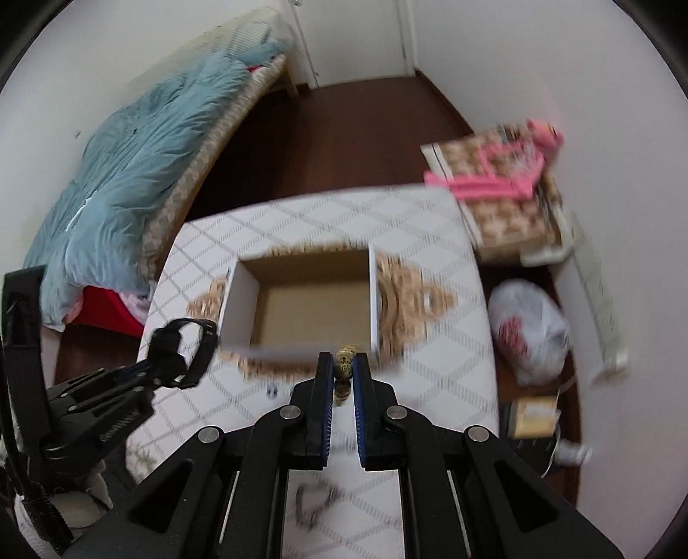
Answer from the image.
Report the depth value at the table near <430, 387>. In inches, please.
Roughly 10.9 in
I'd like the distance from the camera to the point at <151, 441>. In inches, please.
Roughly 11.7 in
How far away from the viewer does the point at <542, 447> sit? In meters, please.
Roughly 0.478 m
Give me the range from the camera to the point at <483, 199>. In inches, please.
Roughly 25.8 in
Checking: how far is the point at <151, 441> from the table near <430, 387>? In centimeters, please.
Roughly 43.5 cm
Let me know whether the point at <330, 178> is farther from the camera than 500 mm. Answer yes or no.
Yes
